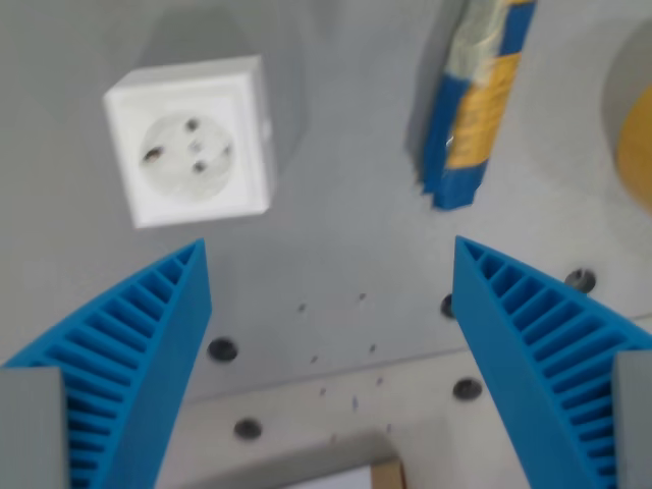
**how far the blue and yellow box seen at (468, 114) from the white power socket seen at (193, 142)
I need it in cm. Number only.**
12.6

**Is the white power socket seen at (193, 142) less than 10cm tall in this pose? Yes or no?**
Yes.

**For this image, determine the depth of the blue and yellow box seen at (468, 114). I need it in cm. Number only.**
27.9

